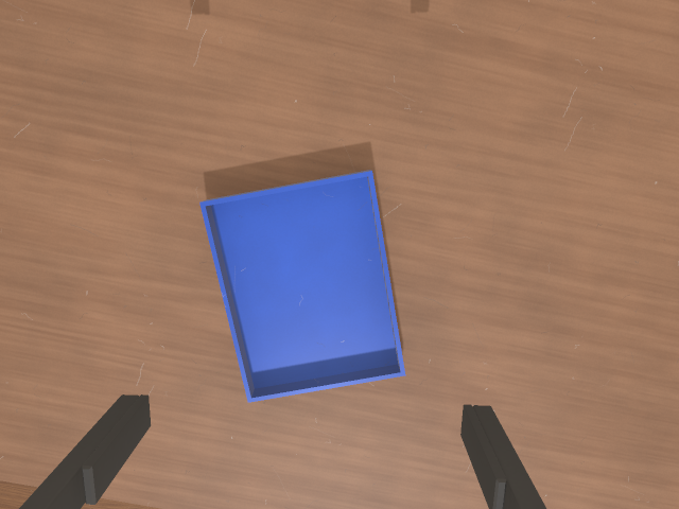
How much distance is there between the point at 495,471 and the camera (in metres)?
0.10

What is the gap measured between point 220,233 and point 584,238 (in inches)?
7.50

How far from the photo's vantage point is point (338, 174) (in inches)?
9.58

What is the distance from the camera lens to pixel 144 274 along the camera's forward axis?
0.25m

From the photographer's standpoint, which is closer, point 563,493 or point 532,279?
point 532,279

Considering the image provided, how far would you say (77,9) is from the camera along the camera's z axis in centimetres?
22.5

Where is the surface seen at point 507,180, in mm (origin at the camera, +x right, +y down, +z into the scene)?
(86, -38, 245)

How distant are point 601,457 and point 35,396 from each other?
32.6cm

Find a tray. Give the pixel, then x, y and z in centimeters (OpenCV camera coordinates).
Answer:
(306, 285), at (-1.8, 1.7, 25.2)

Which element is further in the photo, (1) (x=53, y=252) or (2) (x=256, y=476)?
(2) (x=256, y=476)

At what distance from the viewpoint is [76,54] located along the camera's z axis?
9.04 inches

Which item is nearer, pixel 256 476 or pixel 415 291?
pixel 415 291

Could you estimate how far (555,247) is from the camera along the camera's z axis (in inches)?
9.96

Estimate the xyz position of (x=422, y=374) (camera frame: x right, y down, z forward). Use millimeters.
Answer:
(47, 67, 267)

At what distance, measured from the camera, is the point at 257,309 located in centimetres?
25.5

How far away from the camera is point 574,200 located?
0.813 ft

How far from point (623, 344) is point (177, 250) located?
24.8 centimetres
